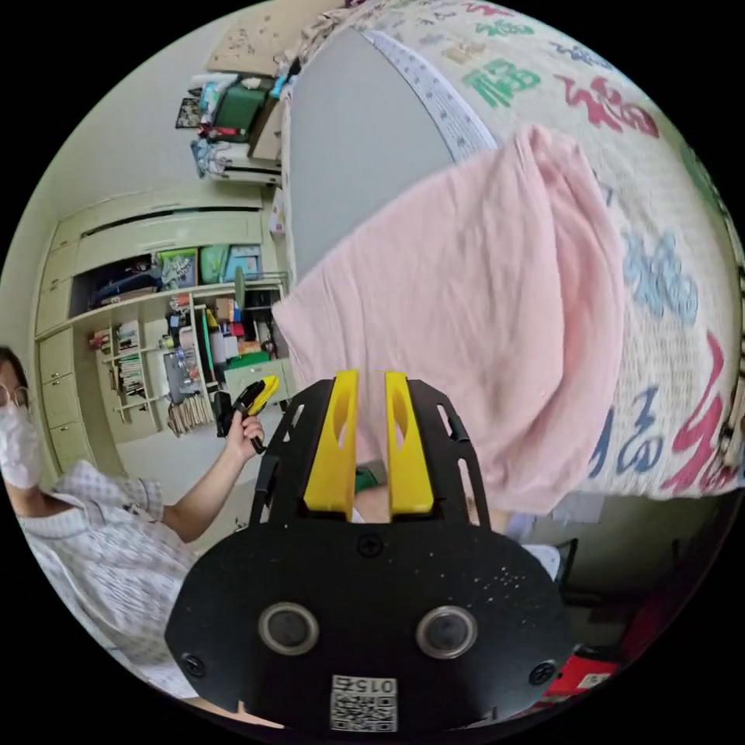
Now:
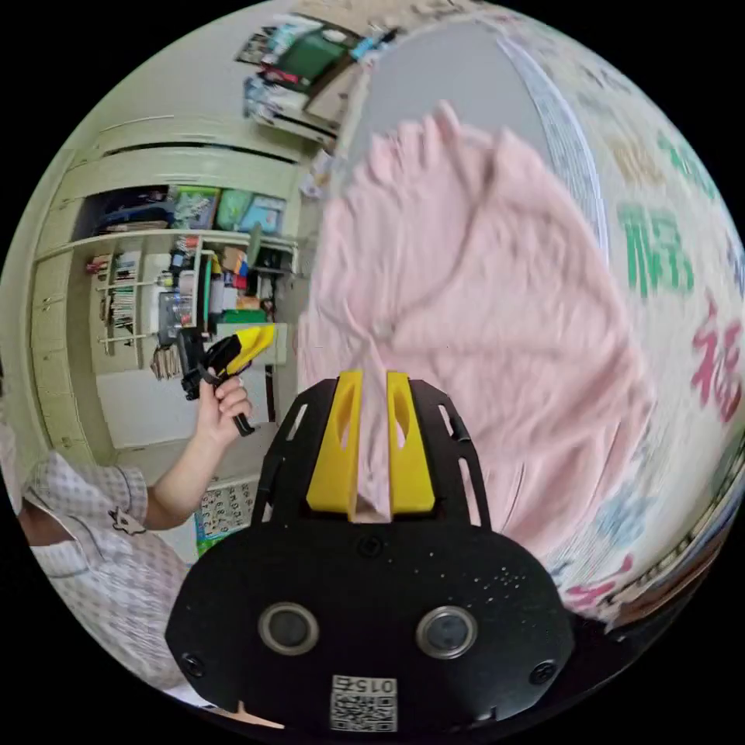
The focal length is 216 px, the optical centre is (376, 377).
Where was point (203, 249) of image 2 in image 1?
[195, 305]
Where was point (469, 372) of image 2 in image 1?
[419, 245]
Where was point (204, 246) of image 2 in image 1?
[195, 302]
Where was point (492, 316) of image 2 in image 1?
[416, 193]
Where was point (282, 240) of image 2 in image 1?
[265, 280]
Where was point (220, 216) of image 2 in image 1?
[204, 272]
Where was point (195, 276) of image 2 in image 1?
[193, 331]
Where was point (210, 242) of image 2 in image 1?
[200, 297]
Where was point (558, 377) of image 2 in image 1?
[491, 196]
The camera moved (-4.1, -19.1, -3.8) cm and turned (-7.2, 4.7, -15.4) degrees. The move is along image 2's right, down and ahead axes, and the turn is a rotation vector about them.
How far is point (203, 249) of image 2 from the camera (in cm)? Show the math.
Match in image 1: (195, 305)
Lens distortion: too large to triangulate
Depth by eye ≈ 141.5 cm
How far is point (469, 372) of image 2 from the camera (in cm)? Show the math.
Match in image 1: (419, 245)
Lens distortion: too large to triangulate
Depth by eye ≈ 28.8 cm
